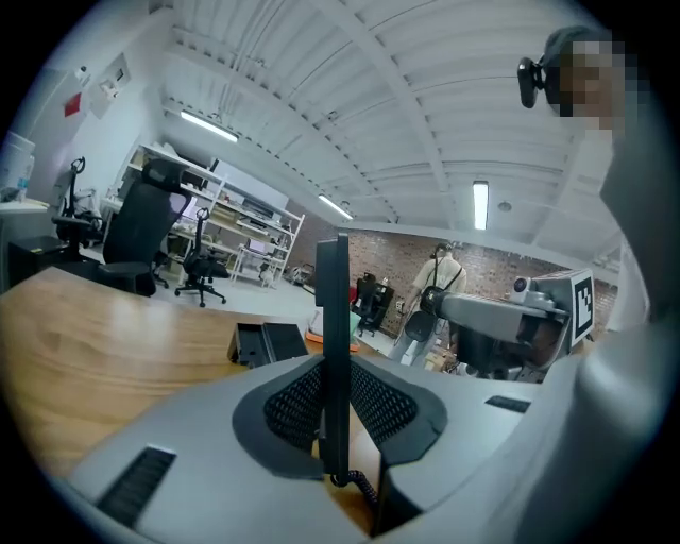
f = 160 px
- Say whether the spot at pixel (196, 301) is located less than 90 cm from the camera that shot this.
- No.
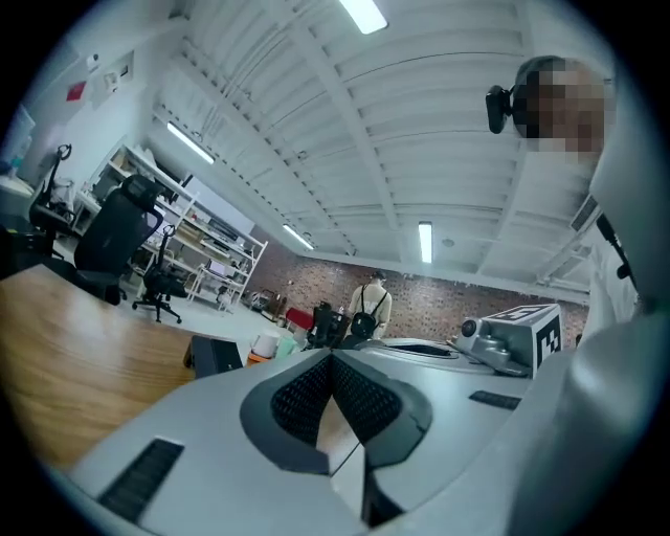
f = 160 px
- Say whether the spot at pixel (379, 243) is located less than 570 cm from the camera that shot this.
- Yes.
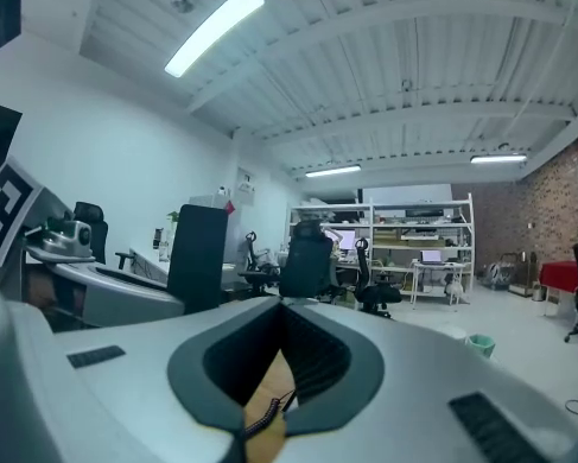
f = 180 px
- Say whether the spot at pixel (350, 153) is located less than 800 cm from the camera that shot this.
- Yes.
